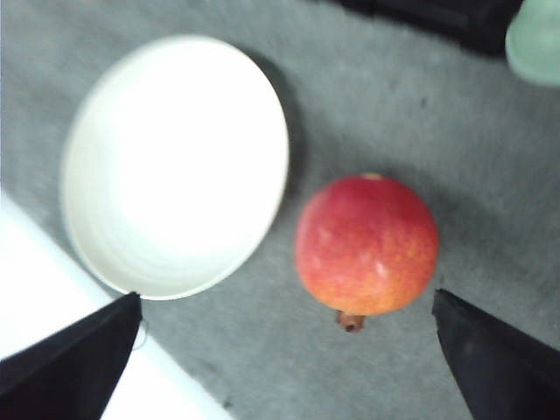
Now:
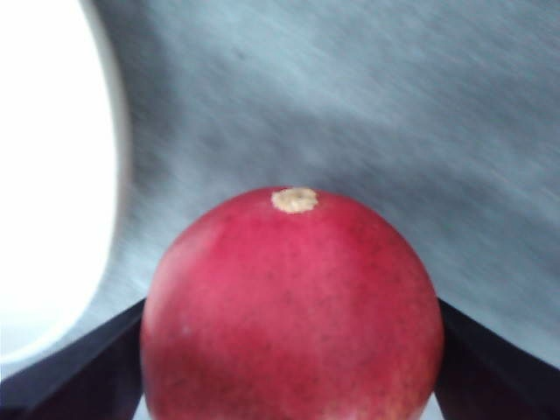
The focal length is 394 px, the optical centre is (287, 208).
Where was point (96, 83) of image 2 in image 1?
[281, 142]
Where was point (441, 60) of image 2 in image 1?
[442, 139]
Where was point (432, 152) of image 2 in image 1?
[440, 181]
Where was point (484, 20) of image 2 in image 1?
[460, 122]
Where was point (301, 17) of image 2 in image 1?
[375, 121]
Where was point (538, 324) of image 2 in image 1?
[506, 273]
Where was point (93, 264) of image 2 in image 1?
[260, 230]
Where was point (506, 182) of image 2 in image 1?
[478, 194]
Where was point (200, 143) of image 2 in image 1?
[318, 178]
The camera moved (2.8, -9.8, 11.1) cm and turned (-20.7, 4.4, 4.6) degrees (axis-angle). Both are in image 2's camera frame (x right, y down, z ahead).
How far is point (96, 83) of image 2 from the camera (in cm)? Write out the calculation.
Same point in image 1: (281, 142)
Lens distortion: small
Corrected for the turn = (281, 142) rotated by (20.7, -4.4, -4.6) degrees = (235, -20)
Shift in x = 235 - 96 = 139 px
Pixels from centre = 235 - 287 = -52 px
Depth = (focal length * move right - pixels from centre * move ahead) / shift = (394 * 2.8 - (-52) * 11.1) / 139 = (1103.2 - (-577.2)) / 139 = 1680.4 / 139 = 12.1 cm
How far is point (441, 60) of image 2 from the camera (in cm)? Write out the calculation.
Same point in image 1: (442, 139)
Lens distortion: small
Corrected for the turn = (442, 139) rotated by (20.7, -4.4, -4.6) degrees = (415, -34)
Shift in y = -34 - 60 = -94 px
Pixels from centre = -34 - 208 = -242 px
Depth = (focal length * move down - pixels from centre * move ahead) / shift = (394 * (-9.8) - (-242) * 11.1) / (-94) = (-3861.2 - (-2686.2)) / (-94) = -1175 / (-94) = 12.5 cm
